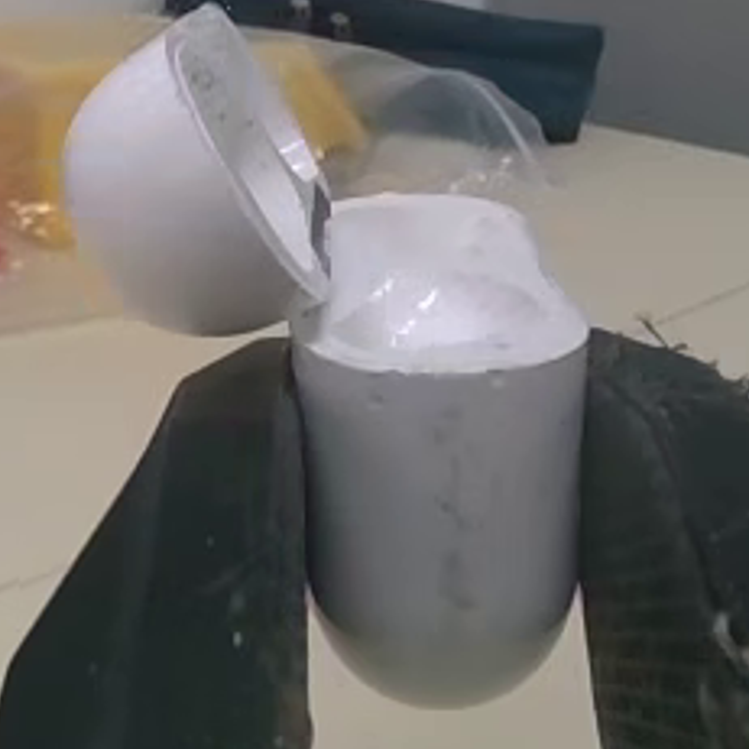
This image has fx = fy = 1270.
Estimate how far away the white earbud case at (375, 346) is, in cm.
8.7
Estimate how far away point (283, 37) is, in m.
0.628
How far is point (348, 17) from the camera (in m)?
0.721
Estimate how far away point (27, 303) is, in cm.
44.8
